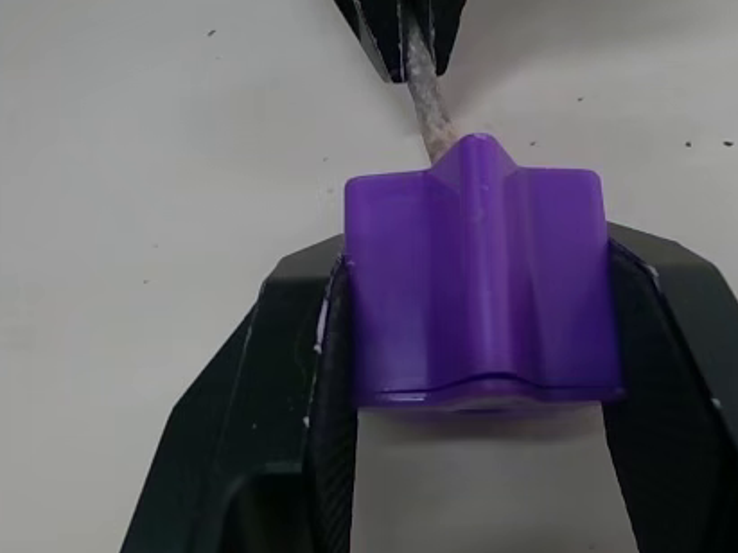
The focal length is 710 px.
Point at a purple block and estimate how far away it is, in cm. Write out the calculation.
Location: (476, 254)
Opposite edges: (470, 135), (490, 406)
Size in pixels = sqrt((490 - 470)^2 + (406 - 135)^2) = 272 px
True size: about 2.9 cm
Depth = focal length * true size / size in pixels = 710 * 2.9 / 272 = 7.6 cm
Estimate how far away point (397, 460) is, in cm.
9.5
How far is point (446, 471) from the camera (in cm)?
9.4
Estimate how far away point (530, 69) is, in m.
0.122
